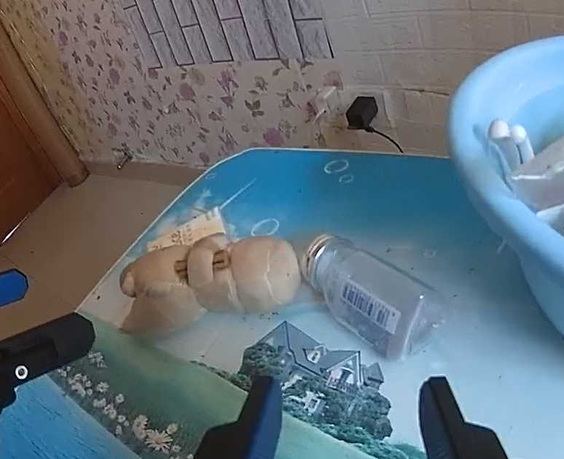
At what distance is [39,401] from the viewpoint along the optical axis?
0.891ft

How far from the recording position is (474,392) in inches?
7.01

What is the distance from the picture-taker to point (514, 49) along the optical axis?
21.7cm

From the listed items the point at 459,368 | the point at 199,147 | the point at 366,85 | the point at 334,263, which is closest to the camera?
the point at 459,368

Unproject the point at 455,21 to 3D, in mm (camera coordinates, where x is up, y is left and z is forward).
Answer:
(365, -283, 669)

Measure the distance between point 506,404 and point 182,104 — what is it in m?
1.285

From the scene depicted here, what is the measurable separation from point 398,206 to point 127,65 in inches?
50.56

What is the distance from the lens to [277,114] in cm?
110.5

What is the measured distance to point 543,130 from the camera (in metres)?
0.227

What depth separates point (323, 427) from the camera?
192 millimetres

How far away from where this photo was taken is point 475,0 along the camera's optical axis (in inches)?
24.38

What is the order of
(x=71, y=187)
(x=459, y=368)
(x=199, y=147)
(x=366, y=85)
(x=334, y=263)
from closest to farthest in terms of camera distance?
(x=459, y=368)
(x=334, y=263)
(x=366, y=85)
(x=199, y=147)
(x=71, y=187)

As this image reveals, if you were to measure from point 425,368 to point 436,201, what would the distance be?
12.9 centimetres

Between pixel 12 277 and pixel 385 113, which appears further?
pixel 385 113

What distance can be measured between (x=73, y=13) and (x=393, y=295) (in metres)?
1.542

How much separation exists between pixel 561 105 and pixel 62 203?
213.2 cm

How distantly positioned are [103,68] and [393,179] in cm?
141.2

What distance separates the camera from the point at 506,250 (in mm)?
234

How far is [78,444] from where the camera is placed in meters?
0.231

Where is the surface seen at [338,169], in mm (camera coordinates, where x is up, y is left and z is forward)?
(48, -45, 356)

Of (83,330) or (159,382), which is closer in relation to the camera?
(83,330)

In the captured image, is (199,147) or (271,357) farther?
(199,147)

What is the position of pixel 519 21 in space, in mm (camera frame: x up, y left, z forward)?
(350, -367, 596)
